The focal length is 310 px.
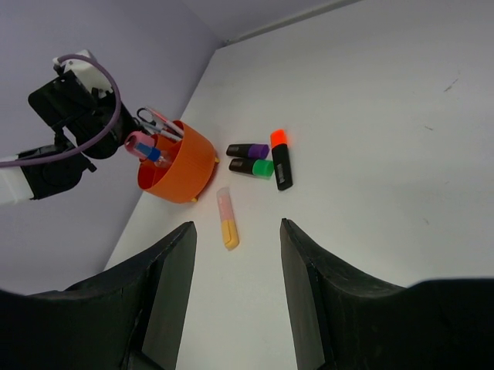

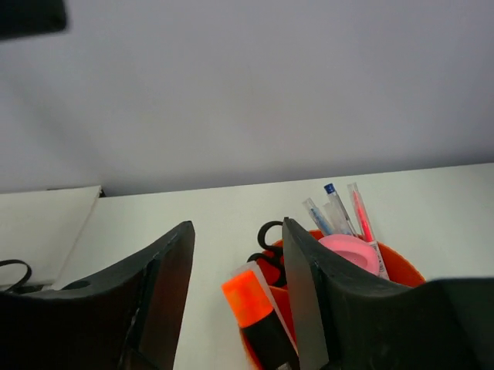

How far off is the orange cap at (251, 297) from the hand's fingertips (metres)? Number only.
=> 0.078
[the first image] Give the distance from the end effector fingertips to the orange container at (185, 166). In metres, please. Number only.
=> 0.401
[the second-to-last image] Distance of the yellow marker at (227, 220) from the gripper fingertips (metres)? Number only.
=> 0.337
